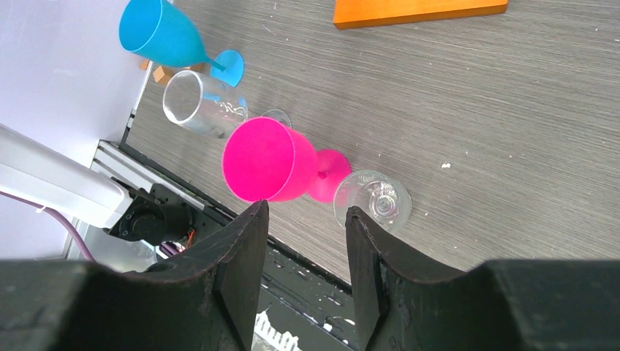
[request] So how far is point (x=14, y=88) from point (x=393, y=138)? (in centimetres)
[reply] 63.4 centimetres
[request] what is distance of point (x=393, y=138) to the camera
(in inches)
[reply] 16.2 inches
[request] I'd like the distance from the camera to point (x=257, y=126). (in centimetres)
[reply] 31.6 centimetres
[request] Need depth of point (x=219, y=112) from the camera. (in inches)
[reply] 13.7 inches
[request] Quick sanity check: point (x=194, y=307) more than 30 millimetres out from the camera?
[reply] yes
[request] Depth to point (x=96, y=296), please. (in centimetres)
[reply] 3.5 centimetres
